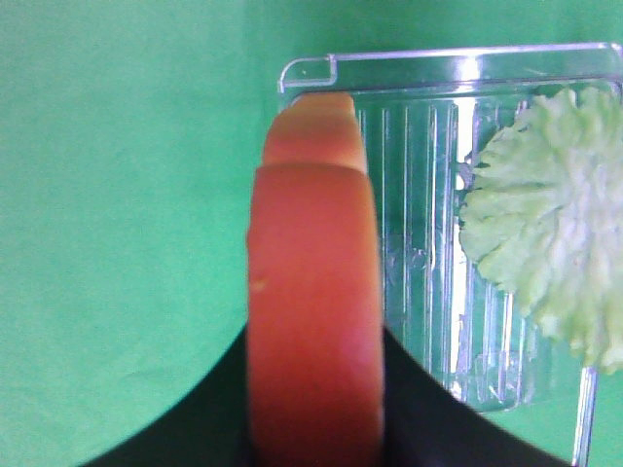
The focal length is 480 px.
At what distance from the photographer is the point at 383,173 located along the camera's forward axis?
0.238 meters

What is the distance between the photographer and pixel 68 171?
236mm

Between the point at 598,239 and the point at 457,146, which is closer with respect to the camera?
the point at 598,239

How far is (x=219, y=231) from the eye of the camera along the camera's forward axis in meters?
0.245

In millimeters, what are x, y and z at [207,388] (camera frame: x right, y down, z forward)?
(-17, 29, 80)

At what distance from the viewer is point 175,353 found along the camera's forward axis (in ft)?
0.861

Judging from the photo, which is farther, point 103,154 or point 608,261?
point 103,154

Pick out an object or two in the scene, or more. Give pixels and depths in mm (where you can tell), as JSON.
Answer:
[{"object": "bread slice", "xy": [313, 322], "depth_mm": 63}, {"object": "clear tray", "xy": [428, 244]}]

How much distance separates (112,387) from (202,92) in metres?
0.168

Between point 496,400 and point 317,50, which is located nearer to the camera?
point 317,50

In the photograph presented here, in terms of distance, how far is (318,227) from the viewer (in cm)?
6.5

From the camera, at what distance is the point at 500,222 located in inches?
9.49

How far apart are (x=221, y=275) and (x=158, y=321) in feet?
0.141

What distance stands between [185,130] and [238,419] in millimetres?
183

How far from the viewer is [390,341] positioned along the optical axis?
0.097 meters

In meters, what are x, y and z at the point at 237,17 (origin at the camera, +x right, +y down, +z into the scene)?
(-0.033, -0.088, 0.219)

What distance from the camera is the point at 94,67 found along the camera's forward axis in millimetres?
224

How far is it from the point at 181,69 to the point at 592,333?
214mm
